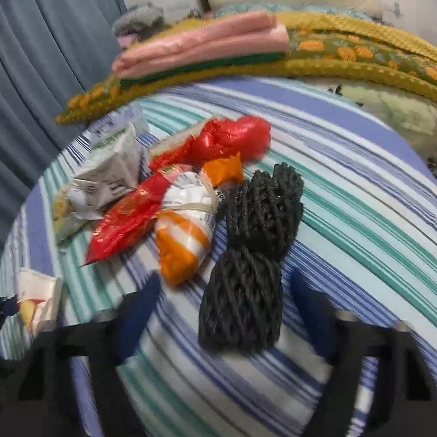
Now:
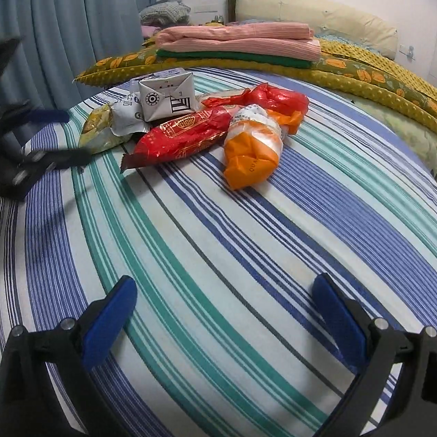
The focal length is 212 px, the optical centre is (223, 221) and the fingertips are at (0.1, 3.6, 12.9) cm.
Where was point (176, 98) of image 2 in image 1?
[112, 181]
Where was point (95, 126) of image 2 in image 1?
[60, 215]
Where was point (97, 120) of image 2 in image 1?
[60, 208]
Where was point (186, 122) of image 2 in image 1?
[128, 206]
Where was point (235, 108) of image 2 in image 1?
[175, 170]
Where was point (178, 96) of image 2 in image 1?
[113, 179]
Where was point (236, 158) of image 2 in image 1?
[162, 257]
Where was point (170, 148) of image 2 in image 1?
[116, 242]
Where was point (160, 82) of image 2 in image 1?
[91, 171]
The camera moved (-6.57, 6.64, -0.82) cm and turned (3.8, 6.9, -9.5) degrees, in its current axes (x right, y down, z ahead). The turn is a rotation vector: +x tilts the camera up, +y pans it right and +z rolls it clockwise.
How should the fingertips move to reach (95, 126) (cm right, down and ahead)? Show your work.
In image 1: (60, 215)
Lens distortion: too large to triangulate
Depth by eye ≈ 16.4 cm
Right of the camera ≈ -12.6 cm
Down from the camera ≈ -9.3 cm
Offset = (right, down, depth) - fingertips = (-12.6, -9.3, 16.4) - (0.1, 3.6, 12.9) = (-12.7, -12.9, 3.5) cm
Would the fingertips close on that exact spot? no
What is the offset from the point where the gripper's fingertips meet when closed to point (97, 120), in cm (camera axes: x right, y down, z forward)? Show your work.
In image 1: (60, 208)
Lens distortion: too large to triangulate
Depth by eye ≈ 16.3 cm
Right of the camera ≈ -12.4 cm
Down from the camera ≈ -9.9 cm
Offset = (right, down, depth) - fingertips = (-12.4, -9.9, 16.3) - (0.1, 3.6, 12.9) = (-12.5, -13.5, 3.4) cm
Would the fingertips close on that exact spot? no
